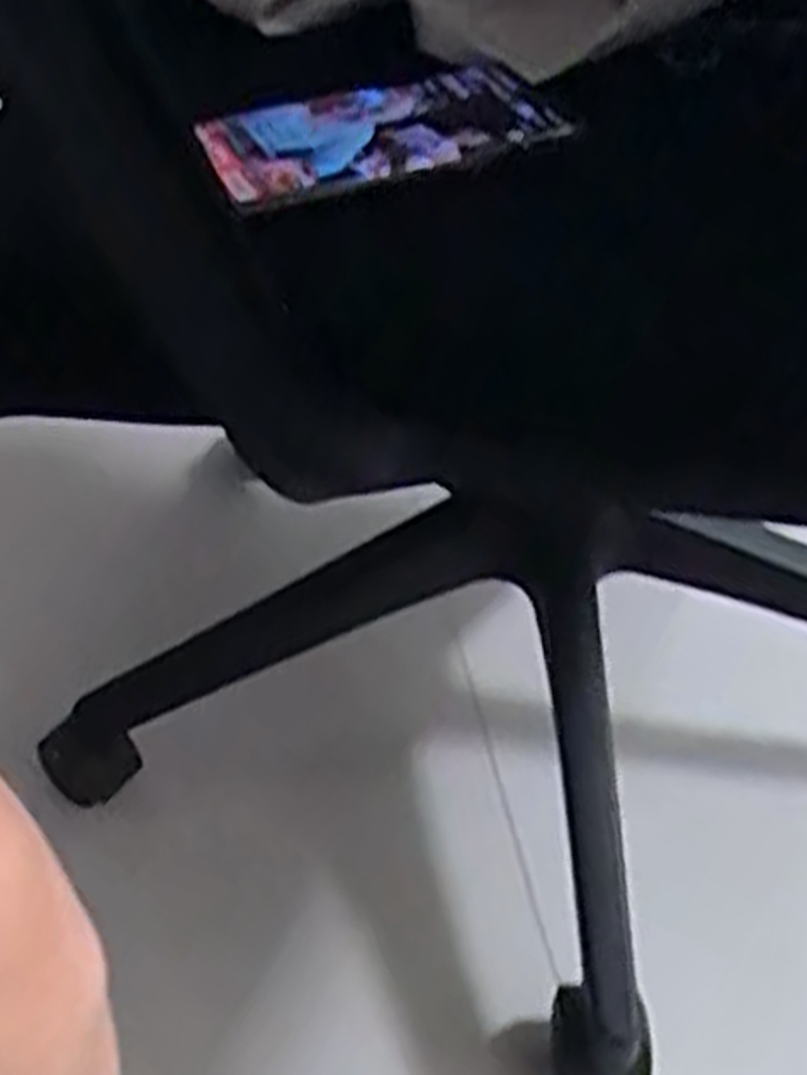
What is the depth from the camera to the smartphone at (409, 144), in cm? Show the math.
Edge pixels: (212, 171), (550, 101)
Actual size across the line of sight: about 12.9 cm
Size in pixels = sqrt((550 - 212)^2 + (171 - 101)^2) = 345 px
Focal length: about 1290 px
Distance from the camera = focal length * actual size / size in pixels = 1290 * 12.9 / 345 = 48.2 cm
